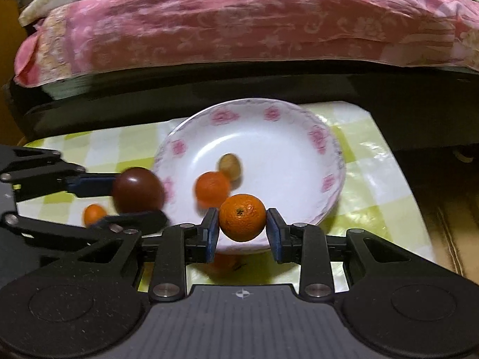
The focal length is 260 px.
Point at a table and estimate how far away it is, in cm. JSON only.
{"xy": [375, 185], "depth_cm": 23.4}
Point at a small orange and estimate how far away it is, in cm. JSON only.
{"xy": [242, 217], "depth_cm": 14.2}
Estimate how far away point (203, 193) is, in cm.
22.4
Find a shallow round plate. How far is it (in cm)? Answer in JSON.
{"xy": [316, 136], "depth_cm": 25.9}
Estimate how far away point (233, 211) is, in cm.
14.5
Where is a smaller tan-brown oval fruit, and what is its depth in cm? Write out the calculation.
Position in the image: (229, 167)
Edges: (221, 156), (240, 177)
Size in the image = sqrt((240 - 221)^2 + (177 - 156)^2) = 28 px
True size ≈ 2.7 cm
Depth = focal length * true size / size in the image = 260 * 2.7 / 28 = 25.1 cm
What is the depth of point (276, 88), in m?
0.31
